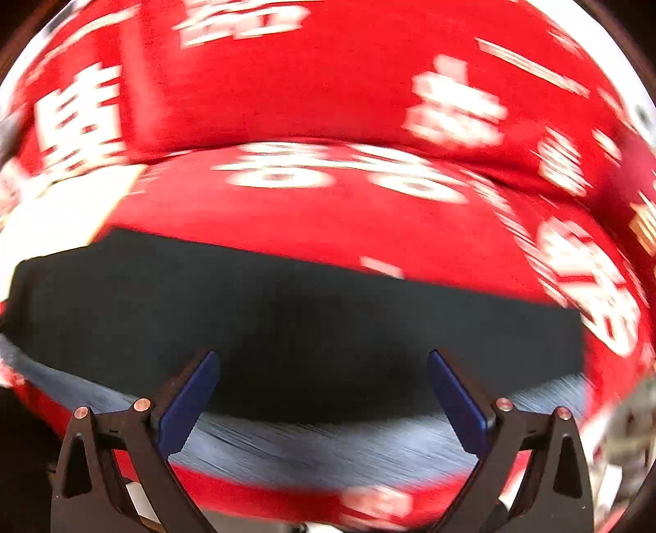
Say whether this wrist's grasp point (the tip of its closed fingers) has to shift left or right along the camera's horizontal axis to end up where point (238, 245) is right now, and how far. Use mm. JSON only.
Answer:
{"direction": "left", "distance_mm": 85}

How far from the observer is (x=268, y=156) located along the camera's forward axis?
373mm

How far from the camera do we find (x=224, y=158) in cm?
37.8

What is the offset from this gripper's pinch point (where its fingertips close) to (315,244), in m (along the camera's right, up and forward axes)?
(-0.008, 0.070, 0.113)

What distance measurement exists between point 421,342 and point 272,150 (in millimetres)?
381

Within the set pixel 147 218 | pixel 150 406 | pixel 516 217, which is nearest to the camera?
pixel 150 406

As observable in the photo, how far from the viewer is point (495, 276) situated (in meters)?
0.23

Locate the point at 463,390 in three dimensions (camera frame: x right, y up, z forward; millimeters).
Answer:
(50, -40, 75)

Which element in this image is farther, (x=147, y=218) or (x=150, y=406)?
(x=147, y=218)

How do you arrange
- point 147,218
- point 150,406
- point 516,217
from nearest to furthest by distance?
point 150,406 → point 147,218 → point 516,217

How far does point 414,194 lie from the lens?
0.31m

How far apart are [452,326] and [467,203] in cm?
23.6

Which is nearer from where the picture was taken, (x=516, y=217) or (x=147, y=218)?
(x=147, y=218)

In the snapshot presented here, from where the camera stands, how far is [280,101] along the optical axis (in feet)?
1.12

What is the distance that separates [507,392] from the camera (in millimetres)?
147

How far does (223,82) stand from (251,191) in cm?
23.3

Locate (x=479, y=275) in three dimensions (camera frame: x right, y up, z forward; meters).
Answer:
(0.165, 0.004, 0.231)

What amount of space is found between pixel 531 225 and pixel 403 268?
33.1cm

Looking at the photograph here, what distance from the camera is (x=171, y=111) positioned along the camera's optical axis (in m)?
0.33

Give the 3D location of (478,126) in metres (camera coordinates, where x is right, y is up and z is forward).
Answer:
(0.283, 0.279, 0.336)

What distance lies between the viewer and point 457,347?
16.5cm

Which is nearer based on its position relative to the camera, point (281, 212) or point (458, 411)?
point (458, 411)

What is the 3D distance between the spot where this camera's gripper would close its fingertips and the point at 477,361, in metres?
0.12

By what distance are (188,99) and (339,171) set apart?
0.31 metres

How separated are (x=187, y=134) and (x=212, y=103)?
3.34 inches

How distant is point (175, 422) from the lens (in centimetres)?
6.5

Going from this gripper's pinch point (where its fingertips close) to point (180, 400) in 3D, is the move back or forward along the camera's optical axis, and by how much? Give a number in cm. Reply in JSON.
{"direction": "back", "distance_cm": 5.8}
